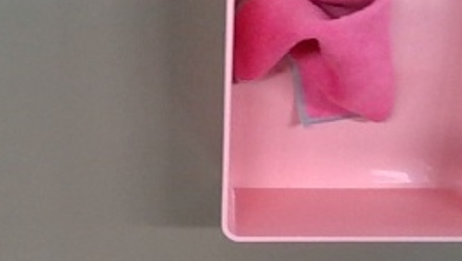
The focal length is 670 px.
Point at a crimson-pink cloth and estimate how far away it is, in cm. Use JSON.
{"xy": [329, 23], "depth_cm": 48.4}
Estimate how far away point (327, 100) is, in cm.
58.8
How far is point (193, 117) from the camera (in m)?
0.605
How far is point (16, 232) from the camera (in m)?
0.644
